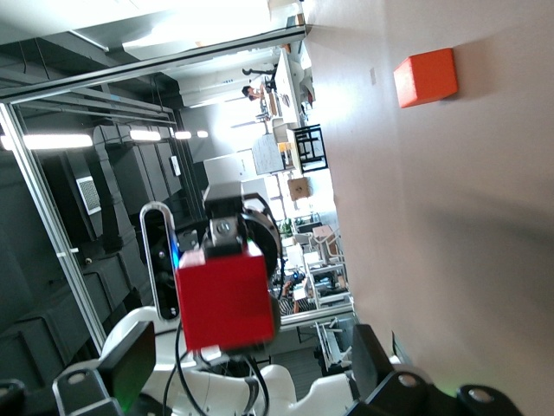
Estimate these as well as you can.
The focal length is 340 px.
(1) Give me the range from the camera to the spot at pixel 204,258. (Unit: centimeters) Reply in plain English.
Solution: Seen from the camera, the spot at pixel 204,258 lies at a depth of 29 cm.
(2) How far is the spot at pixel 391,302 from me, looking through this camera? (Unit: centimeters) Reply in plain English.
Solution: In camera coordinates, the spot at pixel 391,302 has a depth of 82 cm.
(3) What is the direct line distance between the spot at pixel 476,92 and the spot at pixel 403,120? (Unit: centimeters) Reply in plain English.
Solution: distance from the spot at pixel 476,92 to the spot at pixel 403,120 is roughly 19 cm
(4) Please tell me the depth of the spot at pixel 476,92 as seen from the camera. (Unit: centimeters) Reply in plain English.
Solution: The distance between the lens and the spot at pixel 476,92 is 34 cm.
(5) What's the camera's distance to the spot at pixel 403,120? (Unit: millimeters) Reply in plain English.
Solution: In this image, the depth of the spot at pixel 403,120 is roughly 531 mm.
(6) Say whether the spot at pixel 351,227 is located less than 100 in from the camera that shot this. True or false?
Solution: True
